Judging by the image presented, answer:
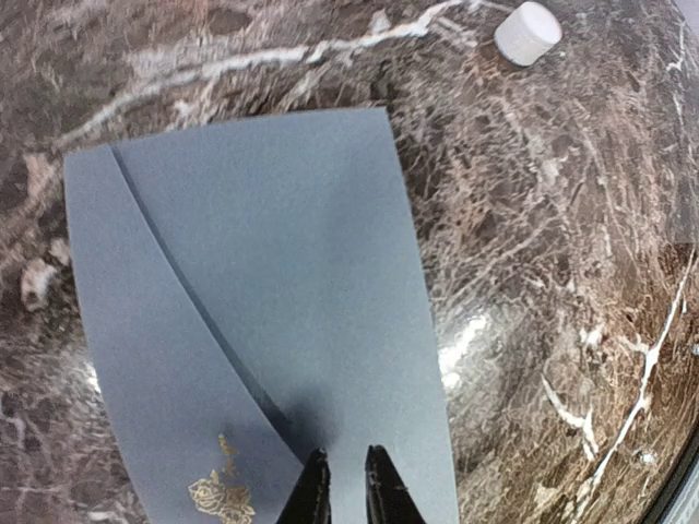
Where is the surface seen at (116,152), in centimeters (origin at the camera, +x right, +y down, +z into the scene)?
(-6.9, -3.5, 9.9)

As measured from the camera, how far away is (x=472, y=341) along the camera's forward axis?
128mm

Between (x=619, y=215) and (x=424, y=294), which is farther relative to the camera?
(x=619, y=215)

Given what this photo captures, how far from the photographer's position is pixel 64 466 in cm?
8.9

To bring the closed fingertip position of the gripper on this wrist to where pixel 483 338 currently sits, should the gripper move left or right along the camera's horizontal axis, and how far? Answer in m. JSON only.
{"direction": "right", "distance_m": 0.050}

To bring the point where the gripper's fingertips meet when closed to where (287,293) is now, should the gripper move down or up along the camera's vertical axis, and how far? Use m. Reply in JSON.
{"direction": "up", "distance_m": 0.045}

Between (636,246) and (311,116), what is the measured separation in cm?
18.1

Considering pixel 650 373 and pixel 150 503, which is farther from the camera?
pixel 650 373

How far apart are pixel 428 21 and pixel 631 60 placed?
0.178 m

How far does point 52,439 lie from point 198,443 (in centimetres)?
5.3

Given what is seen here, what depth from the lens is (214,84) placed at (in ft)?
0.364

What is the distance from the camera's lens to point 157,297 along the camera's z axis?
0.100 meters

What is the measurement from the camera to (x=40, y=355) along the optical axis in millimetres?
91

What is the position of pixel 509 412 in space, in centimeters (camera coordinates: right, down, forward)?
(6.8, 5.9, 13.1)

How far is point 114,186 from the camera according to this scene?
0.098 m

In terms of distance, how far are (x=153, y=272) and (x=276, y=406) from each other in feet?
0.177

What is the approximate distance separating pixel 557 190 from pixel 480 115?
49mm

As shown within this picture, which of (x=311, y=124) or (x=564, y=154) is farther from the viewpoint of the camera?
(x=564, y=154)

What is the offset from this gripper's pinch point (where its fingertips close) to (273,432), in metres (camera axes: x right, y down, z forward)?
(-0.023, -0.003, 0.013)

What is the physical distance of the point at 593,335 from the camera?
0.481 ft

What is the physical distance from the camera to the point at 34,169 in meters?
0.093

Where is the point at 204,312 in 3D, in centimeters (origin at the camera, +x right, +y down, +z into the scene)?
(-3.9, 1.4, 10.3)

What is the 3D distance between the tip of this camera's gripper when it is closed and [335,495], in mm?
28

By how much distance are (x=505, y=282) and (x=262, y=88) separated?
11.2 cm

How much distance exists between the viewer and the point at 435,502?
11.7cm
